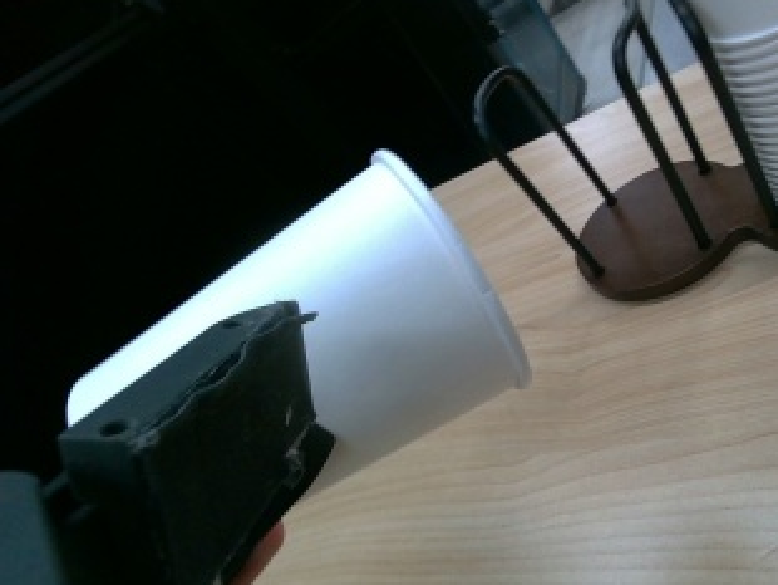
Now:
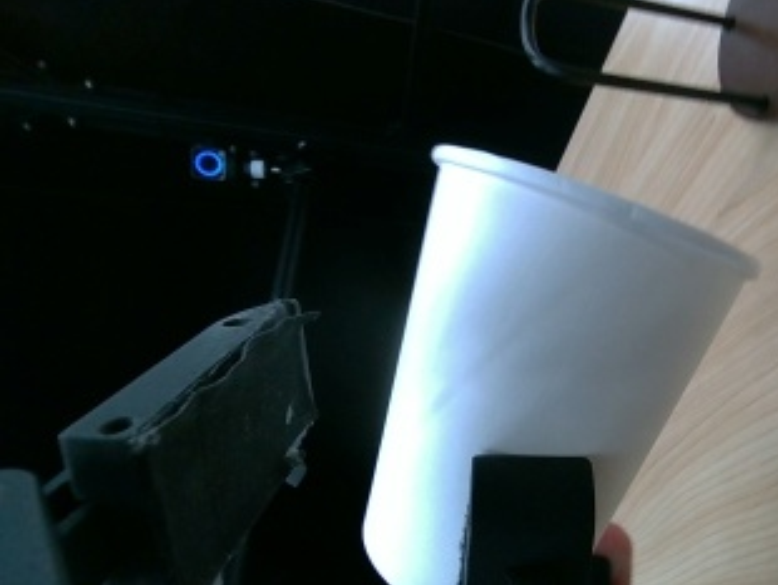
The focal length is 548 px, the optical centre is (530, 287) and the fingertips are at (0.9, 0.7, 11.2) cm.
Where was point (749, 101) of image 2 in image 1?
[590, 262]
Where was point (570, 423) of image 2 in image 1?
[349, 409]
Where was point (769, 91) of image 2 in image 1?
[607, 266]
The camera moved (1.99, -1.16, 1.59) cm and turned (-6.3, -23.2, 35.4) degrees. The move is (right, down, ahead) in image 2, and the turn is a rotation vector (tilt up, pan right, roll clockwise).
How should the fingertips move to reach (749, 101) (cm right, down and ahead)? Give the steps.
In image 1: (590, 262)
Lens distortion: small, but the parallax is too slight for a reliable depth
Depth by eye: about 26.7 cm
Right of the camera = (x - centre x) * depth / focal length = (749 - 530) * 26.7 / 548 = 10.7 cm
Down from the camera = (y - centre y) * depth / focal length = (101 - 287) * 26.7 / 548 = -9.1 cm
Offset = (right, down, depth) - fingertips = (10.7, -9.1, 26.7) - (0.9, 0.7, 11.2) = (9.8, -9.8, 15.5) cm
Is that point where the fingertips would close? no
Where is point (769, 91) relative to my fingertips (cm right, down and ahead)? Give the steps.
In image 1: (607, 266)
Lens distortion: small, but the parallax is too slight for a reliable depth
Depth by eye: about 26.7 cm
Right of the camera: about 11.7 cm
Down from the camera: about -9.7 cm
Offset = (right, down, depth) - fingertips = (11.7, -9.7, 26.7) - (0.9, 0.7, 11.2) = (10.8, -10.4, 15.5) cm
Is that point where the fingertips would close? no
